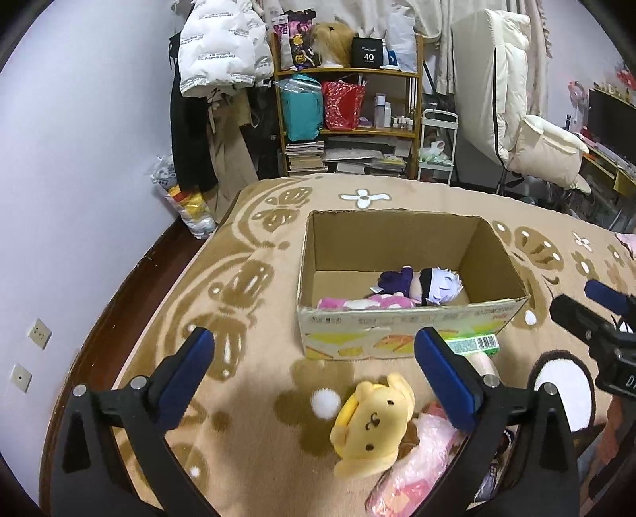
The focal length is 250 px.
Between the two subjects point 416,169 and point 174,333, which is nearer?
point 174,333

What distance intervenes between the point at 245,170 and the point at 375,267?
3.261 ft

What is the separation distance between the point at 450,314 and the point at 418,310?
3.8 centimetres

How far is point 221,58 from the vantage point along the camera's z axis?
59.5 centimetres

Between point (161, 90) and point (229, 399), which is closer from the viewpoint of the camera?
point (229, 399)

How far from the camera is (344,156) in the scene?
117.7cm

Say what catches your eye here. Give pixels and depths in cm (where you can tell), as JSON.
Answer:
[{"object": "yellow dog plush", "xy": [372, 429], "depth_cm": 16.8}, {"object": "white chair", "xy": [529, 131]}, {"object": "pink plush", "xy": [358, 303]}, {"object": "open cardboard box", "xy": [401, 332], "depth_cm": 21.5}, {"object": "white pompom", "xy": [325, 402], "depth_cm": 23.1}]

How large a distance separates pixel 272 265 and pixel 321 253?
0.09 metres

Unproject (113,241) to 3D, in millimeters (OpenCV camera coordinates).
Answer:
(-873, -79, 798)

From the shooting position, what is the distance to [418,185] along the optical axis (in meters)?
0.59

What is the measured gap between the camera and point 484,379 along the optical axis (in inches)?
2.40

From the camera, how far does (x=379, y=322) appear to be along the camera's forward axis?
0.660ft

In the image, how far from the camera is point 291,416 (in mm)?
218

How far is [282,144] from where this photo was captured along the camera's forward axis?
112.3 centimetres

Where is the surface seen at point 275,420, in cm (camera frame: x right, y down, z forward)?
(-4.1, 16.8, 21.4)

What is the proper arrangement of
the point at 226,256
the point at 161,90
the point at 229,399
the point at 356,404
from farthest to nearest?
the point at 161,90
the point at 226,256
the point at 229,399
the point at 356,404

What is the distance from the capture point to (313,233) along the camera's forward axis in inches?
12.12

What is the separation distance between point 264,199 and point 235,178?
655 millimetres
